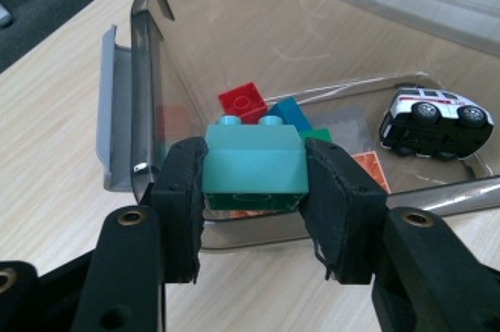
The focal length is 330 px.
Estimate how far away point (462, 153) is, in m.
0.23
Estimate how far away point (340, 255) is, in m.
0.07
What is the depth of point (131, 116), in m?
0.15
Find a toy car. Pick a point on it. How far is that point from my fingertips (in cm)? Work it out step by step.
Where the fingertips would meet: at (253, 171), depth ≈ 11.4 cm
Toy car: at (438, 125), depth ≈ 21.8 cm
Forward = object depth - fingertip depth = 21.8 - 11.4 = 10.4 cm
Right of the fingertips ≈ 13.1 cm
Down from the fingertips ≈ -2.3 cm
Straight-line distance = √(forward² + right² + down²) = √(10.4² + 13.1² + (-2.3)²) = 16.9 cm
